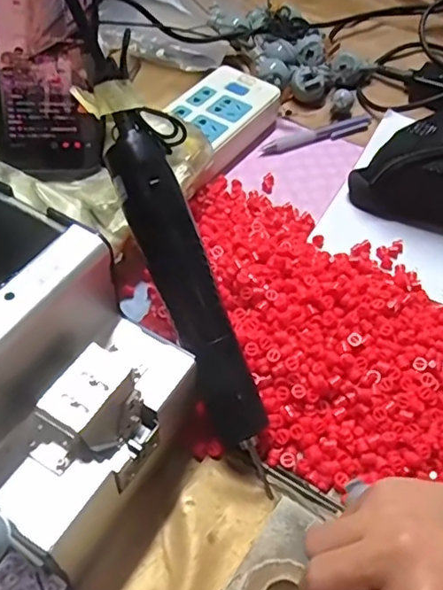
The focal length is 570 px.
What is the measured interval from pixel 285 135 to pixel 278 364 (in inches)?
12.16

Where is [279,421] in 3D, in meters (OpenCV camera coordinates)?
(0.039, 0.083, 0.375)

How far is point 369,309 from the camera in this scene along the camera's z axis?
16.27 inches

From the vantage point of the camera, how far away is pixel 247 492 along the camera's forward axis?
364 mm

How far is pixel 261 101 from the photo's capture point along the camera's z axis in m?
0.59

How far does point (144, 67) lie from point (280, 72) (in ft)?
0.52

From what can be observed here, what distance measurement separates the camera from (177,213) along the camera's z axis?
36.3cm

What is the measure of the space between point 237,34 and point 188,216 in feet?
1.51

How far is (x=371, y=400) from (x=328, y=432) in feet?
0.12

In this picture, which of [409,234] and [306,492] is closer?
[306,492]

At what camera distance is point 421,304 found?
0.43 metres

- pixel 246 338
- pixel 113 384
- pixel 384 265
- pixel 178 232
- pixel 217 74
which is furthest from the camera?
pixel 217 74

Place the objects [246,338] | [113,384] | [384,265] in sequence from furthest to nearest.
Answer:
[384,265] > [246,338] > [113,384]

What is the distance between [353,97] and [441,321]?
33.3 cm

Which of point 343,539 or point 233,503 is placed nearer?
point 343,539

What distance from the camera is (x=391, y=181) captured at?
51.2cm

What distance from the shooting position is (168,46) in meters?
0.65

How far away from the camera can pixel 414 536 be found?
24.7 cm

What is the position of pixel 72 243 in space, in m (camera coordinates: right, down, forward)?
(-0.075, -0.026, 0.292)

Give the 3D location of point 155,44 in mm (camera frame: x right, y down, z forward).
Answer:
(-75, -287, 654)

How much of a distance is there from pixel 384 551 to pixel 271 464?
131 mm

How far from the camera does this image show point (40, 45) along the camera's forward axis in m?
0.44
